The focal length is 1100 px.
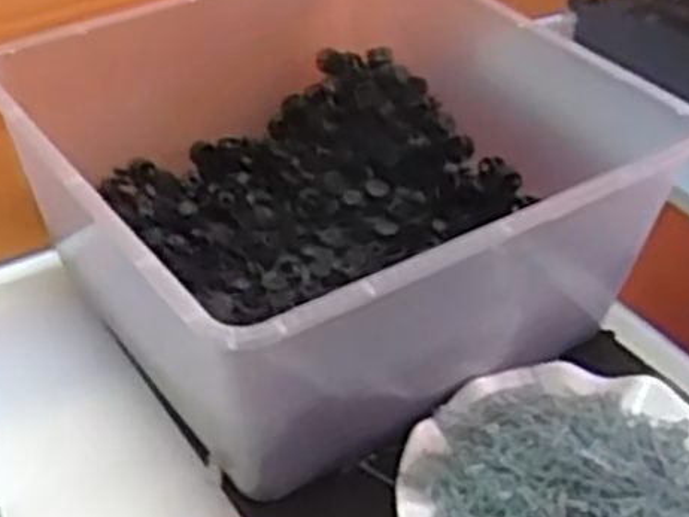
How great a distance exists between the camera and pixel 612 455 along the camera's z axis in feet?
1.715

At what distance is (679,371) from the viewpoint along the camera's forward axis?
659mm

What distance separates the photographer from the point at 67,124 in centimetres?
67.0

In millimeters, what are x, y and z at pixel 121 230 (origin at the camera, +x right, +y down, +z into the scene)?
(-101, -13, 492)

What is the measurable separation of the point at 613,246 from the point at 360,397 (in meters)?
0.177

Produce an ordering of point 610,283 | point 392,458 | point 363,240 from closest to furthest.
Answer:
point 392,458 → point 610,283 → point 363,240

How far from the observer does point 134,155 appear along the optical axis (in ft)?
2.321

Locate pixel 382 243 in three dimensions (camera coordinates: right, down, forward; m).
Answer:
(0.024, -0.009, 0.693)

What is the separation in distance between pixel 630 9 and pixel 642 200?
0.254 metres

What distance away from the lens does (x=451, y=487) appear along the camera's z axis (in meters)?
0.523

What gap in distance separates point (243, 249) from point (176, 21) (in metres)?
0.149

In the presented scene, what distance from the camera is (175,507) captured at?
0.545m

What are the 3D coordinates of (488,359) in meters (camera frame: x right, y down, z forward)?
(0.078, 0.055, 0.599)

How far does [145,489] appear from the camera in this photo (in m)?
0.555

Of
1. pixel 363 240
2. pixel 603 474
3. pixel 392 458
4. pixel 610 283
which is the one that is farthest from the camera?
pixel 363 240

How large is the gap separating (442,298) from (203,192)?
20.6 cm

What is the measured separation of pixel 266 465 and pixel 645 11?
0.458 meters

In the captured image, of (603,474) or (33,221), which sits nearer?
(603,474)

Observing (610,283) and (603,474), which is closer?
(603,474)

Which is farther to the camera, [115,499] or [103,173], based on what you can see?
[103,173]

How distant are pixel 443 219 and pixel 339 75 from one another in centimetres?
13.1

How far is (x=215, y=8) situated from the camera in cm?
69.9

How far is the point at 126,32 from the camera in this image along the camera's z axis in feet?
2.202
